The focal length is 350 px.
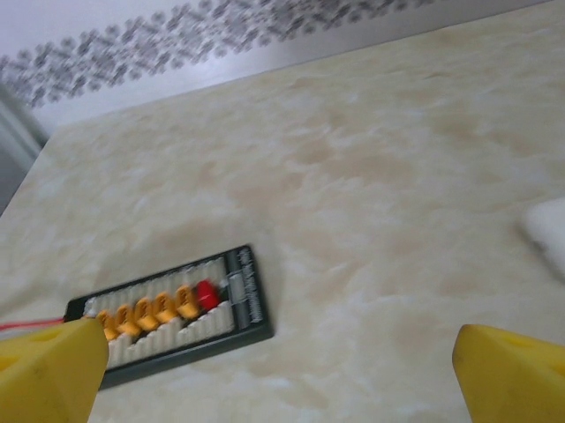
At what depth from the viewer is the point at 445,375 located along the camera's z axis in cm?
18.8

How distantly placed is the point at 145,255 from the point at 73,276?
66 mm

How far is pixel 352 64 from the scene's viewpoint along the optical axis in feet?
1.456

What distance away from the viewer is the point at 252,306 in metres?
0.221

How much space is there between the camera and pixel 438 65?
0.400 metres

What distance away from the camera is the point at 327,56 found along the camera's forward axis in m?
0.476

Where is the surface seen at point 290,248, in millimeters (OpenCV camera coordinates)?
(11, 27, 268)

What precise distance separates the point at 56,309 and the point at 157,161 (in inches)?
7.18

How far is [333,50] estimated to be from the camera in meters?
0.471

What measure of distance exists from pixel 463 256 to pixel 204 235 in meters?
0.199

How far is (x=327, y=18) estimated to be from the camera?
44.2cm

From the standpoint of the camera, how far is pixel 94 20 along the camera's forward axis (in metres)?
0.420

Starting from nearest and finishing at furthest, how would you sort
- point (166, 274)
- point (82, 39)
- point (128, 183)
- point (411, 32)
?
point (166, 274) → point (128, 183) → point (82, 39) → point (411, 32)

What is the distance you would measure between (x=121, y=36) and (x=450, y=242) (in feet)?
1.464

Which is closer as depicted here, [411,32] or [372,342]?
[372,342]

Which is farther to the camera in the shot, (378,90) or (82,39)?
(82,39)

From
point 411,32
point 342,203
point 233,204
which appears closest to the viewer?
point 342,203

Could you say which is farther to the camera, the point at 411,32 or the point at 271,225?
the point at 411,32

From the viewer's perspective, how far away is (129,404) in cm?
21.4

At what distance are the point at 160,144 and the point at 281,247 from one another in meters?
0.228

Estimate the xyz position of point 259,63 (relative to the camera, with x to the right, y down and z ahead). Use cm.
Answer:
(-2.4, -20.7, 47.3)

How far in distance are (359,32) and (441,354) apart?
0.415 metres

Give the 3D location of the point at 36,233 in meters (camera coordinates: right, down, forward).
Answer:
(-0.245, 0.019, 0.351)
